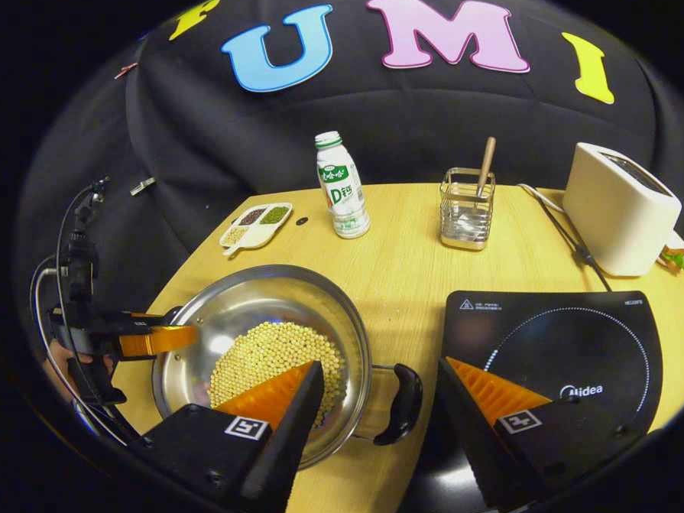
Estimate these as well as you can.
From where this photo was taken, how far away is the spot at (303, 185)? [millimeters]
745 millimeters
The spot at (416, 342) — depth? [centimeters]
26.1 centimeters
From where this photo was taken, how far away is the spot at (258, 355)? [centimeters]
24.9 centimeters
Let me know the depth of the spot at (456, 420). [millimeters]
81 millimeters
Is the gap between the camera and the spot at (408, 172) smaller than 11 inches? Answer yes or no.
no
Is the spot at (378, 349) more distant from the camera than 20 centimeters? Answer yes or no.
yes
